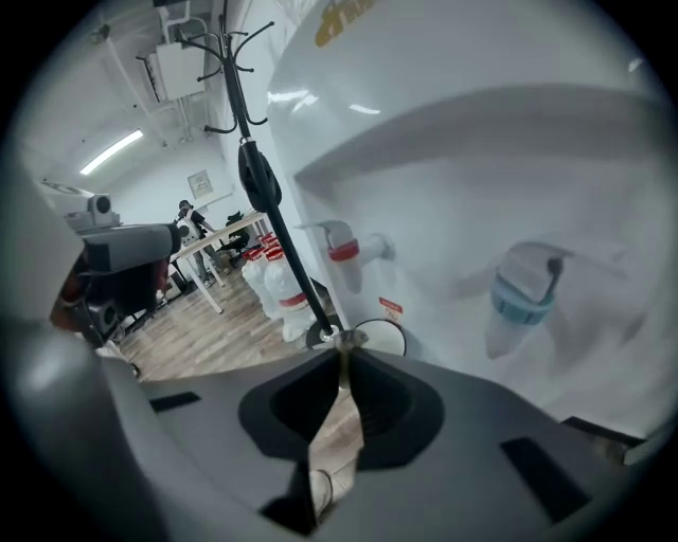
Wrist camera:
Input: So how far is the black coat stand at pixel column 264, row 180 from point column 230, row 220?
Output: 3.60 metres
Input: Has the black coat stand at pixel column 264, row 180 got more than 1 metre of space between it and the camera? Write 1 for yes and 0 for no.
Output: 0
Input: Could you estimate how far point column 225, row 182 is from the camera?
Output: 2.94 metres
Input: Compute the depth of point column 234, row 161 in camera coordinates.
Output: 2.01 metres
Input: what depth is point column 227, row 349 at
Output: 0.98 metres
